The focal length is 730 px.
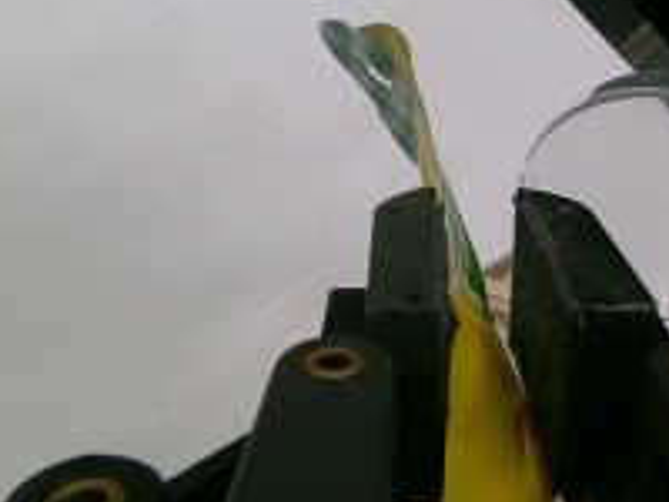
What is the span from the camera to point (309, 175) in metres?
0.335

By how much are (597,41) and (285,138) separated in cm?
22.3

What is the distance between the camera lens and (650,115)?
190 mm

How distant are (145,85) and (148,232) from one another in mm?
69

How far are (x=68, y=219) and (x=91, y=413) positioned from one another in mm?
76

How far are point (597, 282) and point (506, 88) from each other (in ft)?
1.098

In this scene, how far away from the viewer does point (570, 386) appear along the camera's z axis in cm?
8.0

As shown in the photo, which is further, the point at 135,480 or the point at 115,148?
the point at 115,148

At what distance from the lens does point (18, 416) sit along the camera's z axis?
26.3cm

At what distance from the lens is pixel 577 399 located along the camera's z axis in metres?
0.080

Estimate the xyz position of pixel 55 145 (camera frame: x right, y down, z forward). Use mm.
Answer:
(-111, -42, 302)

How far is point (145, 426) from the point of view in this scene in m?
0.275

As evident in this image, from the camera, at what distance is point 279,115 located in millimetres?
342

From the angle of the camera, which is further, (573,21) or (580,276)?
(573,21)

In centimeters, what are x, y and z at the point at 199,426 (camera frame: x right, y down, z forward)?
(-5.0, 6.6, 28.1)

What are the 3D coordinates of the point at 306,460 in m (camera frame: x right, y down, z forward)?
(-0.002, 0.018, 0.062)

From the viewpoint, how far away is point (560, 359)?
0.082m

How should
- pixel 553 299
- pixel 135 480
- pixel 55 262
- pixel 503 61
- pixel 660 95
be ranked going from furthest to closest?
pixel 503 61
pixel 55 262
pixel 660 95
pixel 553 299
pixel 135 480

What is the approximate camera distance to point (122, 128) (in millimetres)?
314

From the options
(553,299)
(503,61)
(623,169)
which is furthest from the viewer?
(503,61)

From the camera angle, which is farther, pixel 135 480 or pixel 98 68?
pixel 98 68

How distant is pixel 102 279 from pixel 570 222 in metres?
0.228
